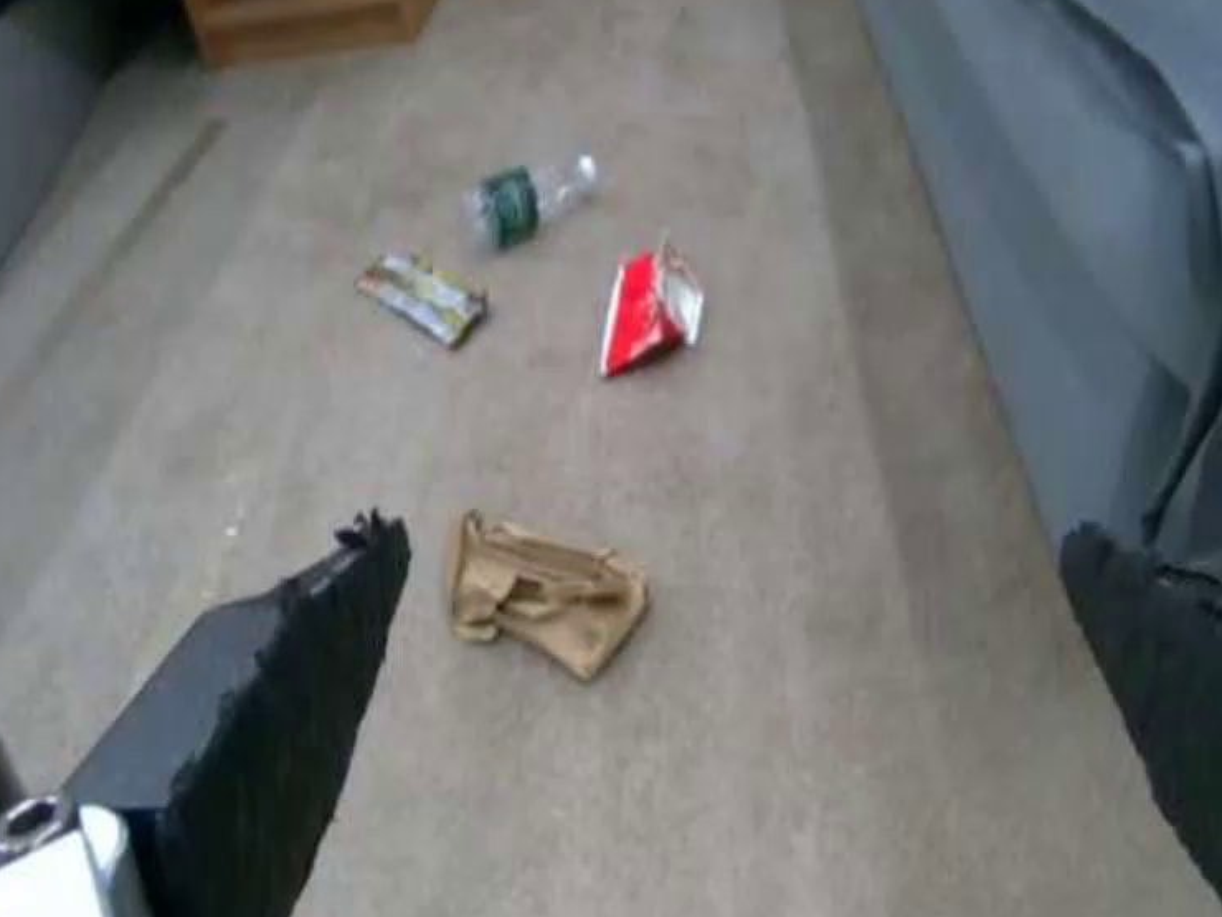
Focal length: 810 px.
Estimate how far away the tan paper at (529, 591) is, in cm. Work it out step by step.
Actual size ≈ 15.2 cm
Opposite edges: (451, 564), (635, 628)
Size in the image = √((635 − 451)² + (628 − 564)²) = 195 px
Depth = focal length × actual size / size in the image = 810 × 15.2 / 195 = 63.1 cm
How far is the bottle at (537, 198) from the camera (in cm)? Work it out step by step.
Actual size ≈ 17.3 cm
Opposite edges: (469, 221), (597, 179)
Size in the image = √((597 − 469)² + (221 − 179)²) = 135 px
Depth = focal length × actual size / size in the image = 810 × 17.3 / 135 = 103.8 cm
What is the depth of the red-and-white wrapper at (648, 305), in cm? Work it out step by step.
Actual size ≈ 10.6 cm
Opposite edges: (607, 322), (699, 285)
Size in the image = √((699 − 607)² + (322 − 285)²) = 99 px
Depth = focal length × actual size / size in the image = 810 × 10.6 / 99 = 86.7 cm
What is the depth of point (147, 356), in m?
0.941
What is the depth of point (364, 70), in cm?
141.8
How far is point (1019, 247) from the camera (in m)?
0.656
